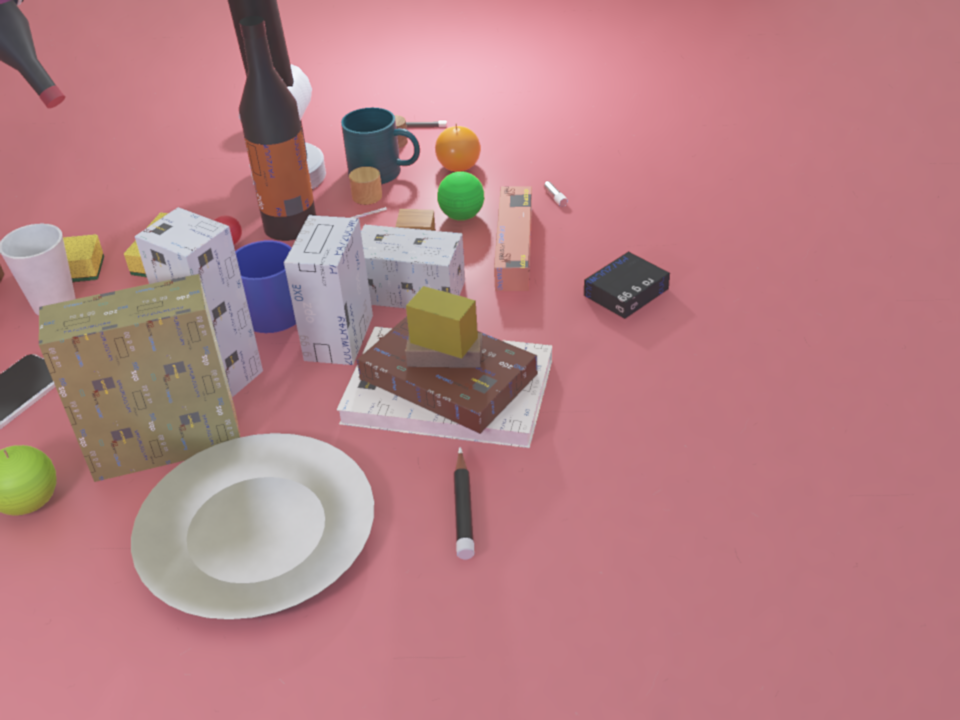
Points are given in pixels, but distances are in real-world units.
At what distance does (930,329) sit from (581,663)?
0.634 metres

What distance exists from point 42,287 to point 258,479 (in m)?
0.432

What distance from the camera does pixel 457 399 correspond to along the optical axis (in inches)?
46.01

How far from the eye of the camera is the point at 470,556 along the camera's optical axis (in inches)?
42.02

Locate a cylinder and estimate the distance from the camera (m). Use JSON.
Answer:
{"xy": [365, 185], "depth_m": 1.546}

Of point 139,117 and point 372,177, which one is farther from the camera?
point 139,117

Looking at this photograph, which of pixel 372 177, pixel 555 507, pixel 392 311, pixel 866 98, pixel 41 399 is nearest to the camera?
pixel 555 507

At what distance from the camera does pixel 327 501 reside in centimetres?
112.9

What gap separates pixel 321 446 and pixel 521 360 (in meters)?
0.239

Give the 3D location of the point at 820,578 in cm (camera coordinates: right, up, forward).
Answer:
(32.3, -20.8, 103.4)

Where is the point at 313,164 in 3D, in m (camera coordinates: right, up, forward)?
(-0.244, 0.286, 1.593)

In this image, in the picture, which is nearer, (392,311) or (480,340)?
(480,340)

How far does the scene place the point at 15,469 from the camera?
1104mm

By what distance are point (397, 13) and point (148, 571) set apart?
134.5 cm

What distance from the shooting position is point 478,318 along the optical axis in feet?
4.455

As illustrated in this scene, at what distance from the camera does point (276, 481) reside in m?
1.157

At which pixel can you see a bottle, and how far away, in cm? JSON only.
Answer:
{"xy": [273, 140], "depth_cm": 140.6}

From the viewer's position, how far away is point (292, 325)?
136.2cm

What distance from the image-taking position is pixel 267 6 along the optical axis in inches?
56.59
